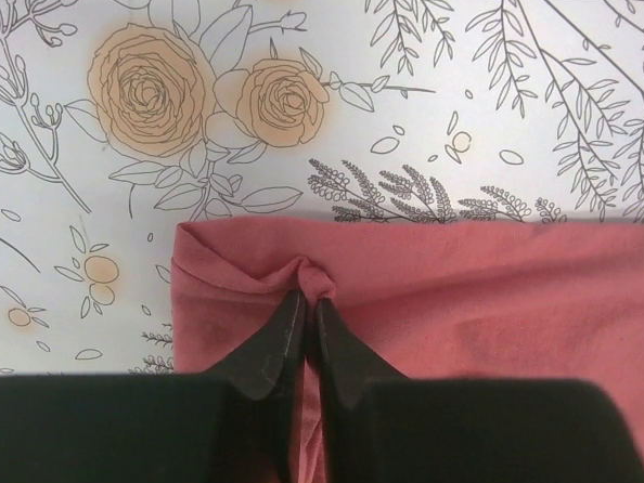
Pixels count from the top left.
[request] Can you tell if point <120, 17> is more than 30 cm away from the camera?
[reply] No
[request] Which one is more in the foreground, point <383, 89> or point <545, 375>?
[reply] point <383, 89>
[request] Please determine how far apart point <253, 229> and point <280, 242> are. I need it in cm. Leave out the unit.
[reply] 1.0
